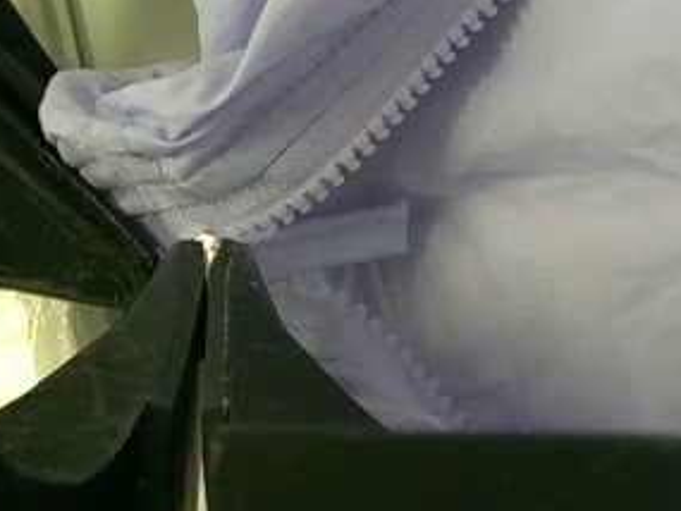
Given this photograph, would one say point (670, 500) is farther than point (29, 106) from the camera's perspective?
No

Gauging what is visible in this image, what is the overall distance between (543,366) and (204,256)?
6.2cm

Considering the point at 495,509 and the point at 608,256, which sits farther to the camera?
the point at 608,256

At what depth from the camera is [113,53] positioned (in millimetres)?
245

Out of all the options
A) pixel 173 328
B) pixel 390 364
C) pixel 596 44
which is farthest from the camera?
pixel 390 364

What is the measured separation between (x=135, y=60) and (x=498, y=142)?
0.380ft

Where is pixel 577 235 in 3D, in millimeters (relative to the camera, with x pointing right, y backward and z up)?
(37, -154, 4)

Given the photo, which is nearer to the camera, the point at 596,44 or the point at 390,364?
the point at 596,44

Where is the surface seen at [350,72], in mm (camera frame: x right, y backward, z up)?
(1, -158, 31)

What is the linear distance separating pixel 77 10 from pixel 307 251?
12.7cm

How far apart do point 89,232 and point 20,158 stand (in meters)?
0.02

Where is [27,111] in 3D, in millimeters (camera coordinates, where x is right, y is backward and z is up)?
(-56, -162, 26)

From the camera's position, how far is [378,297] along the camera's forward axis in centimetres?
18.4

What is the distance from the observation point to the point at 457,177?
16.7 cm

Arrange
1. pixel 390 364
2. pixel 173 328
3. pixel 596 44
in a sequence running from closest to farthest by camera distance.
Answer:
pixel 173 328 < pixel 596 44 < pixel 390 364

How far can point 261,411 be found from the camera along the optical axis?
3.25 inches

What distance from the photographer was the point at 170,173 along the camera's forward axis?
158 mm

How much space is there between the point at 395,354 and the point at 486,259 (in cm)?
2.6

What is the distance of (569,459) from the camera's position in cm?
3.5

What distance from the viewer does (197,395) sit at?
88 millimetres

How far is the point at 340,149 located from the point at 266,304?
0.171 ft

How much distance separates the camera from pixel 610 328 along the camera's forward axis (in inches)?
5.97

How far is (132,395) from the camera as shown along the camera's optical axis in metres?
0.09
